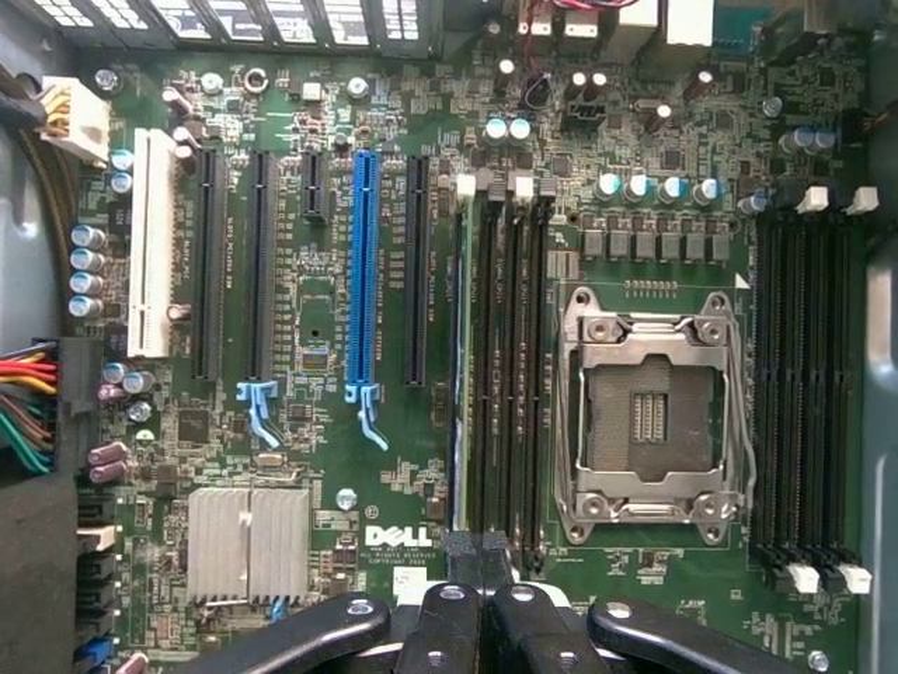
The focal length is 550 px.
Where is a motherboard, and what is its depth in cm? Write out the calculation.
Position in the image: (522, 287)
Opposite edges: (84, 336), (862, 337)
Size in the image = sqrt((862 - 84)^2 + (337 - 336)^2) = 778 px
Actual size ≈ 32.1 cm
Depth = focal length * actual size / size in the image = 550 * 32.1 / 778 = 22.7 cm
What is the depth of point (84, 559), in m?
0.21
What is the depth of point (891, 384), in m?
0.22
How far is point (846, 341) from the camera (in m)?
0.23
